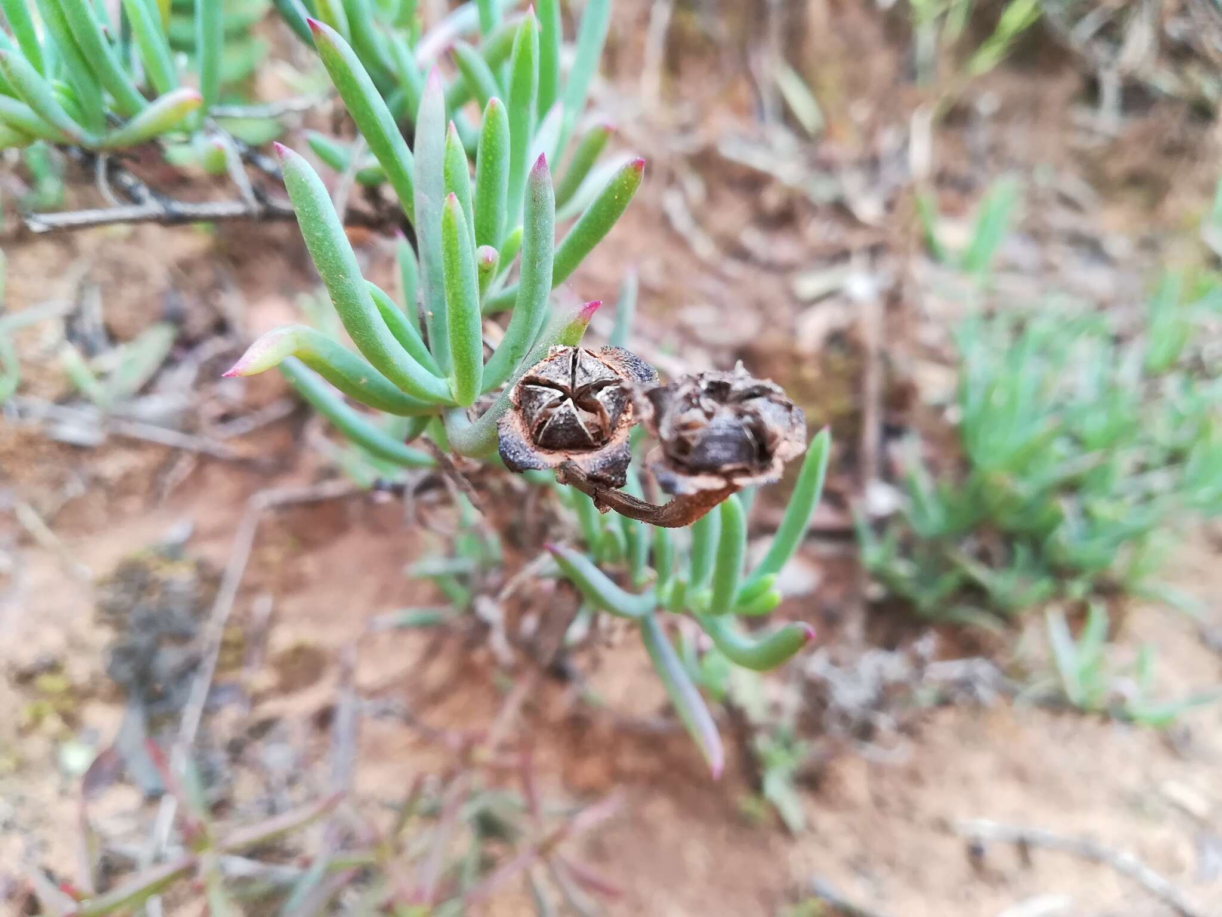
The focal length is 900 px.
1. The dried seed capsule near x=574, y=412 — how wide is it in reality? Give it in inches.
0.4 in
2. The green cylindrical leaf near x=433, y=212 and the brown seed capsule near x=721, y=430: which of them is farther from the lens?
The green cylindrical leaf
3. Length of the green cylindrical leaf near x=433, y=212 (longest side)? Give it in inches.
1.0 in
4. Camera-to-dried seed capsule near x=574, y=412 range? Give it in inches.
2.5 in
